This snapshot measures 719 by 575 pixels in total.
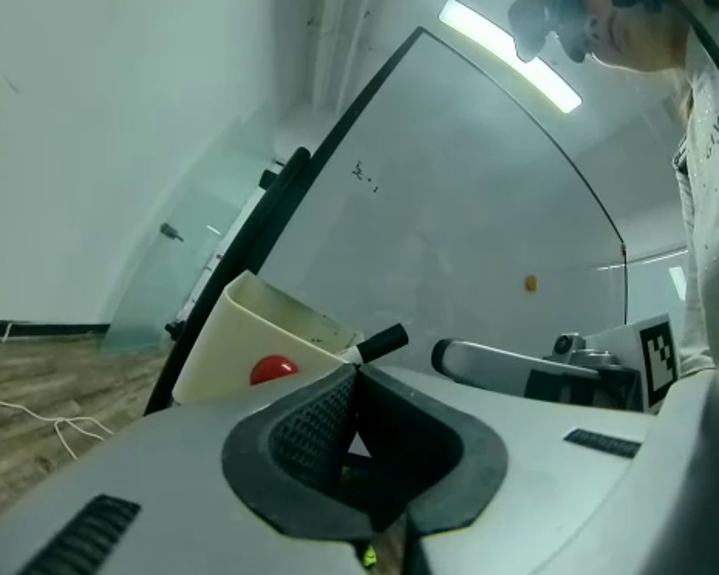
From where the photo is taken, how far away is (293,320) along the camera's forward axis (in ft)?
0.669

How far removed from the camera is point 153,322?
1.734 m

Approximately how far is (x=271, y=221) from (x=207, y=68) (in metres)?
1.899

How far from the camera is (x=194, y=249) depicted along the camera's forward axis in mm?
1963

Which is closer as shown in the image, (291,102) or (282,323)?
(282,323)

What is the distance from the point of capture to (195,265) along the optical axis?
2.081 meters

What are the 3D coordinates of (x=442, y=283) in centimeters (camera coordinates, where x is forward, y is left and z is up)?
(32.8, -12.0, 0.4)

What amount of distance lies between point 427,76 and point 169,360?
25.74 inches

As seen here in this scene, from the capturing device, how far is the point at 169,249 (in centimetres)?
163.2

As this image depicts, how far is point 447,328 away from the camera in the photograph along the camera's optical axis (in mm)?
324

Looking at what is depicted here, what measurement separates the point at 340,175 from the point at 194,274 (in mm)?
2492

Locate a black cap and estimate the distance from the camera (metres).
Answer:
[382,343], 0.179 metres

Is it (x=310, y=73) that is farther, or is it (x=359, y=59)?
(x=310, y=73)

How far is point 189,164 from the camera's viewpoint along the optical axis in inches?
56.32

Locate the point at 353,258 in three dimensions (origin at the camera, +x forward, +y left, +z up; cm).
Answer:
(28.4, 0.8, 3.5)

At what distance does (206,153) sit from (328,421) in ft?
7.377

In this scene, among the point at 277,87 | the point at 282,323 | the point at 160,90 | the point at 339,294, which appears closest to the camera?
the point at 282,323

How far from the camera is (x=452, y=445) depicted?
6.2cm
